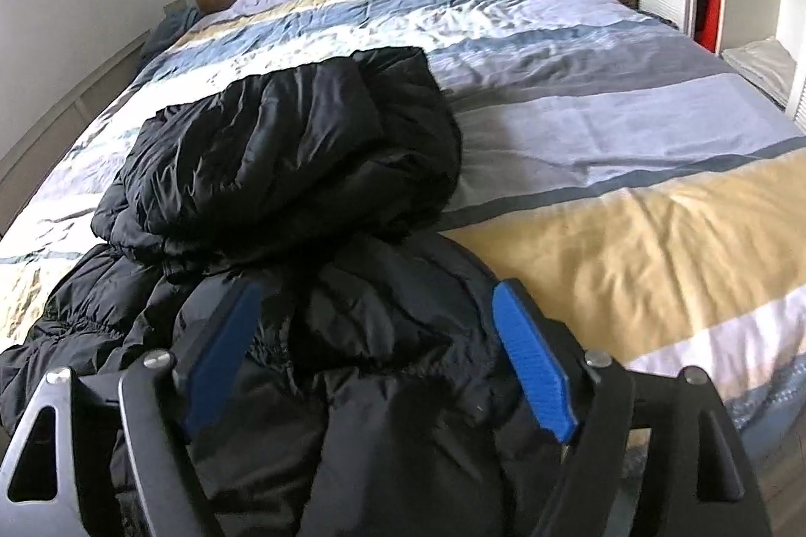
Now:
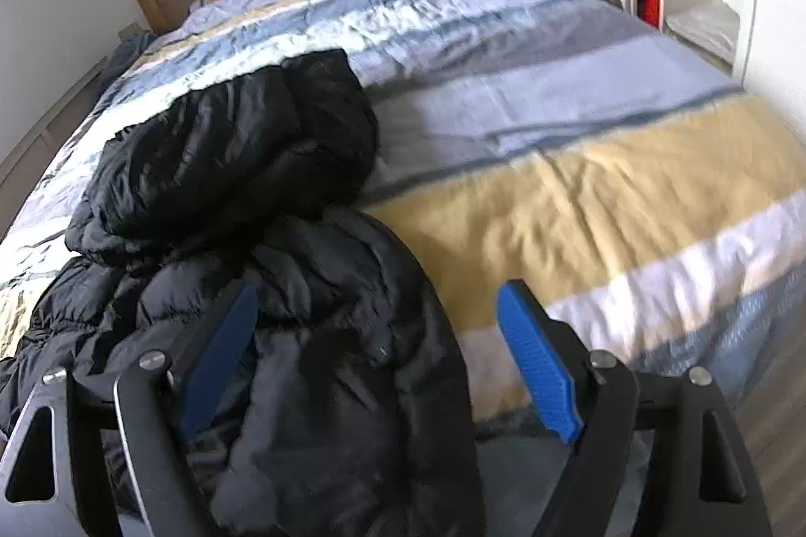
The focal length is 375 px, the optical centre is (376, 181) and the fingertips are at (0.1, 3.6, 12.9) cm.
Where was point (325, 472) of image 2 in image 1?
out of view
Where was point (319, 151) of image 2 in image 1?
[406, 163]
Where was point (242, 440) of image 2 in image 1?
[313, 503]
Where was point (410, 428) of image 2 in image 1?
[516, 502]
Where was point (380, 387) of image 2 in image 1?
[481, 453]
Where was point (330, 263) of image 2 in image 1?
[417, 299]
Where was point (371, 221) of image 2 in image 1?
[462, 251]
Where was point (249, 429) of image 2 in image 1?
[321, 491]
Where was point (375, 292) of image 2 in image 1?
[471, 337]
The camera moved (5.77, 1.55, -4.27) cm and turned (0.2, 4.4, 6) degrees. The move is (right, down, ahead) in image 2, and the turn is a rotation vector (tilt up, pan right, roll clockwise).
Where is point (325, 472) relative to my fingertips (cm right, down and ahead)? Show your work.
Same point in image 1: out of view, so can't triangulate
Estimated depth ≈ 15.0 cm
Right of the camera ≈ -2.7 cm
Down from the camera ≈ 15.1 cm
From the fingertips = (right, down, depth) - fingertips = (-2.7, 15.1, 15.0) - (0.1, 3.6, 12.9) = (-2.8, 11.5, 2.1) cm
Is that point where the fingertips would close? no
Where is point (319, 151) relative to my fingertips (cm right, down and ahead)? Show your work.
Same point in image 1: (406, 163)
Lens distortion: small
Without the rotation = (406, 163) rotated by (-0.2, -4.4, -6) degrees = (375, 163)
Shift in x = 375 - 319 = 56 px
Pixels from centre = 375 - 376 = -1 px
Depth = (focal length * move right - pixels from centre * move ahead) / shift = (375 * 5.77 - (-1) * (-4.27)) / 56 = (2163.75 - 4.27) / 56 = 2159.48 / 56 = 38.6 cm
Right of the camera ≈ -6.0 cm
Down from the camera ≈ -3.2 cm
From the fingertips = (right, down, depth) - fingertips = (-6.0, -3.2, 38.6) - (0.1, 3.6, 12.9) = (-6.1, -6.8, 25.7) cm
Is that point where the fingertips would close? no
